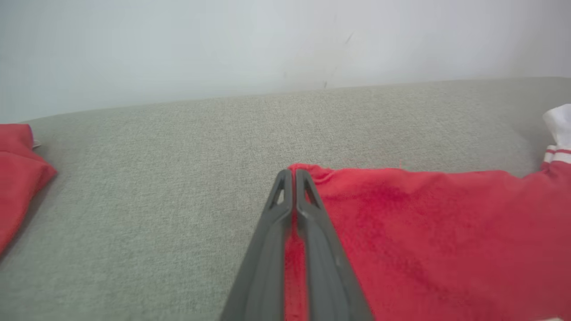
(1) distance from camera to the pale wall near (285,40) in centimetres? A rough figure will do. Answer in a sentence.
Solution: The pale wall near (285,40) sits about 39 cm away.
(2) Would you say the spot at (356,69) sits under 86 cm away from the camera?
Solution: yep
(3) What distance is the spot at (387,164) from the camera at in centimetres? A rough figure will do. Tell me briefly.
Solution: Looks like 20 cm.
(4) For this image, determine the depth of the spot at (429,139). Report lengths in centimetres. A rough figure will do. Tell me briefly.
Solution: Estimated at 23 cm.
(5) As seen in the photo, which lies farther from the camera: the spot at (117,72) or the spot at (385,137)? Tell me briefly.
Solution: The spot at (117,72).
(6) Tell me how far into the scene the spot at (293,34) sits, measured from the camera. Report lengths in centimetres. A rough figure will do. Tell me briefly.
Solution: Close to 38 cm.
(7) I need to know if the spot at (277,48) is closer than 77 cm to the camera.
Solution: yep
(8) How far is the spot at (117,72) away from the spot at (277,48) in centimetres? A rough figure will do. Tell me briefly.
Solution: Straight line: 29 cm.
